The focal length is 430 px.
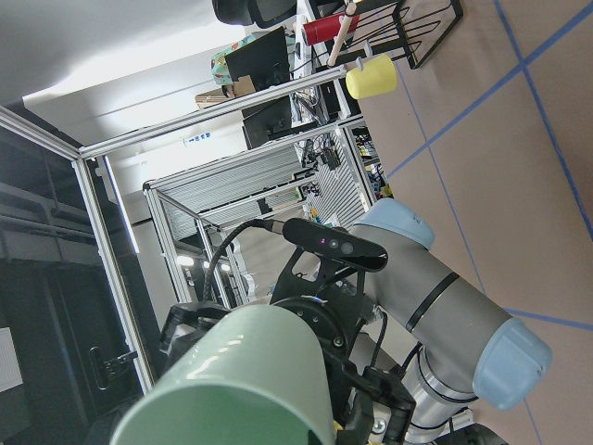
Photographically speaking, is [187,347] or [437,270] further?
[437,270]

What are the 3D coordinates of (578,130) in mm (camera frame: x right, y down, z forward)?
(360, -116, 544)

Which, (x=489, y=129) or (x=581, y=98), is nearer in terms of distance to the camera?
(x=581, y=98)

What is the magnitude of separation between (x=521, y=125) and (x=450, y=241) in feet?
1.528

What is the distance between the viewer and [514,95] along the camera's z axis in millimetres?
642

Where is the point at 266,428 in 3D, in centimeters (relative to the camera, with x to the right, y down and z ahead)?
(-1.4, 9.9, 20.3)

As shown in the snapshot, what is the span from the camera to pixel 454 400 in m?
0.467

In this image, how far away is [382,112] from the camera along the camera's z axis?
4.012ft

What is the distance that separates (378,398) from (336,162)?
1.993m

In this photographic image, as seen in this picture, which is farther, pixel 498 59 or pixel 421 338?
pixel 498 59

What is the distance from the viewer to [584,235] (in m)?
0.601

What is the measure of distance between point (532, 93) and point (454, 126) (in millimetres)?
248

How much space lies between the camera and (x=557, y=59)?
0.538m

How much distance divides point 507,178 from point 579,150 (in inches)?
7.15

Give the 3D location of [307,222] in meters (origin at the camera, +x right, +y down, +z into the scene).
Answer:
(0.009, 0.002, 0.352)

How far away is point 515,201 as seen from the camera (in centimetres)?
73.5

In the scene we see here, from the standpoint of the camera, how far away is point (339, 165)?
7.170ft

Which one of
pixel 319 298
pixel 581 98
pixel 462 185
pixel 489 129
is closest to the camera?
pixel 319 298

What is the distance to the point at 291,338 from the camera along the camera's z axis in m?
0.168

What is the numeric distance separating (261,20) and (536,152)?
79.54 inches

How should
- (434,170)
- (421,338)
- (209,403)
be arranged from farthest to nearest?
(434,170) > (421,338) > (209,403)

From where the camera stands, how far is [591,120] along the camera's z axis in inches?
20.47

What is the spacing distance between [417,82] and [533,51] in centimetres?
38.1
